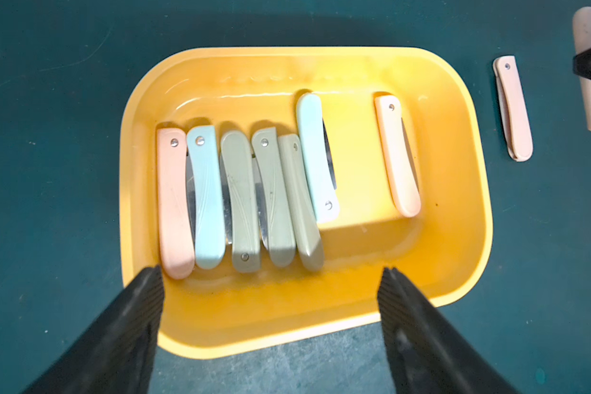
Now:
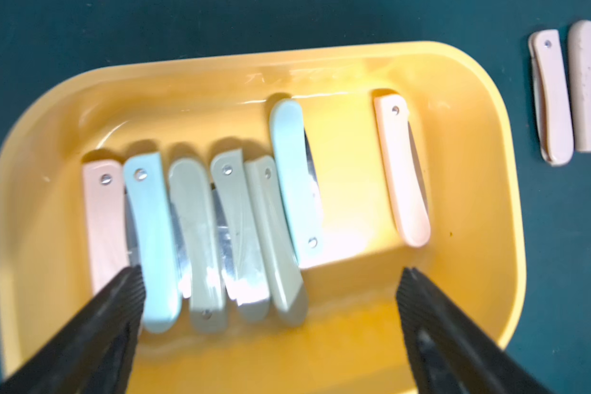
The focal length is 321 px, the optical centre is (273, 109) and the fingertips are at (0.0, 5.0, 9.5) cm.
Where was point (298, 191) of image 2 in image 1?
[317, 163]
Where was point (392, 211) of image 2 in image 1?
[390, 187]
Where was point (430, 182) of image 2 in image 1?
[419, 166]
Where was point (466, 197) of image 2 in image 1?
[447, 173]
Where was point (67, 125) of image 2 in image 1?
[158, 97]
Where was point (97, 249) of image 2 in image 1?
[165, 196]
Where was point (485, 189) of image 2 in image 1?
[461, 163]
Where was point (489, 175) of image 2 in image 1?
[462, 151]
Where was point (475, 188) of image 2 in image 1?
[453, 163]
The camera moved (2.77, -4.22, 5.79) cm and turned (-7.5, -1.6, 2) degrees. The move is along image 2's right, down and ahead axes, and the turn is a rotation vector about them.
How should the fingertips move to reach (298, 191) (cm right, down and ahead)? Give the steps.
Match in image 1: (317, 163)
Lens distortion: small
Corrected for the turn = (317, 163) rotated by (7.5, 1.6, -2) degrees = (327, 119)
Parallax in y = 119 - 191 = -72 px
Pixels from centre = 119 - 109 = 10 px
Depth = (focal length * move down - pixels from centre * move ahead) / parallax = (321 * (-4.22) - 10 * 5.79) / (-72) = (-1354.62 - 57.9) / (-72) = -1412.52 / (-72) = 19.6 cm
Right of the camera: about 1.5 cm
Down from the camera: about 4.7 cm
Offset = (right, down, depth) - fingertips = (1.5, 4.7, 19.6) - (0.0, 5.0, 9.5) = (1.5, -0.3, 10.1) cm
If I closed now, would that point be between the fingertips? no
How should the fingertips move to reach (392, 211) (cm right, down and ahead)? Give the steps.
Match in image 1: (390, 187)
Lens distortion: small
Corrected for the turn = (390, 187) rotated by (7.5, 1.6, -2) degrees = (399, 140)
Parallax in y = 140 - 211 = -71 px
Pixels from centre = 140 - 109 = 31 px
Depth = (focal length * move down - pixels from centre * move ahead) / parallax = (321 * (-4.22) - 31 * 5.79) / (-71) = (-1354.62 - 179.49) / (-71) = -1534.11 / (-71) = 21.6 cm
Right of the camera: about 8.0 cm
Down from the camera: about 6.4 cm
Offset = (right, down, depth) - fingertips = (8.0, 6.4, 21.6) - (0.0, 5.0, 9.5) = (8.0, 1.4, 12.1) cm
If I closed now, would that point be between the fingertips? no
